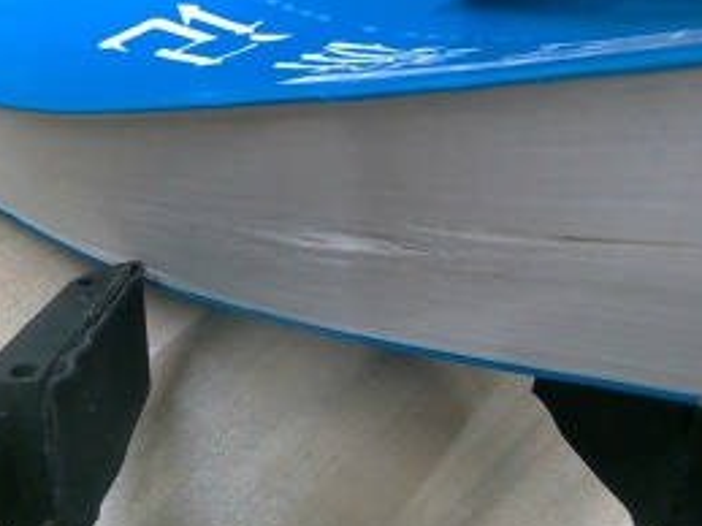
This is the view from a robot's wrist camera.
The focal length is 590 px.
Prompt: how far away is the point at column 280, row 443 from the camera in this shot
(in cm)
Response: Close to 11.5 cm.

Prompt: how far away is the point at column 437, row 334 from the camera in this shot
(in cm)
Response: Close to 7.9 cm.

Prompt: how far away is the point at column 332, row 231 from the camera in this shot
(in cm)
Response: Close to 7.6 cm.

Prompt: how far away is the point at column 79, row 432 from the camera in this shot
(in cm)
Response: Close to 6.7 cm.

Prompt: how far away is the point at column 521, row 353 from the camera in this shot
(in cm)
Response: Close to 7.5 cm.

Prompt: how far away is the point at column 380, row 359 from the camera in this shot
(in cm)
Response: Close to 12.6 cm.

